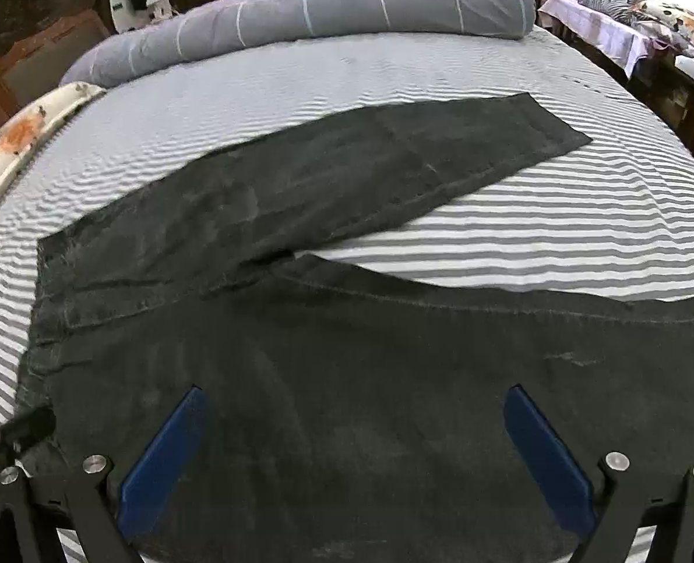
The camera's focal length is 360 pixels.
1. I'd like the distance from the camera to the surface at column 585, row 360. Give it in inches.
8.8 in
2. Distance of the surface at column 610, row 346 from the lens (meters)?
0.227 m
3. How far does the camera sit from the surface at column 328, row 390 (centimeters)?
23.5 cm
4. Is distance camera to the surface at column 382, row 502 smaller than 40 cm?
yes
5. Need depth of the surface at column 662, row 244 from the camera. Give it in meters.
0.282 m
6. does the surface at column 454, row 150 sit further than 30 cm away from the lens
yes
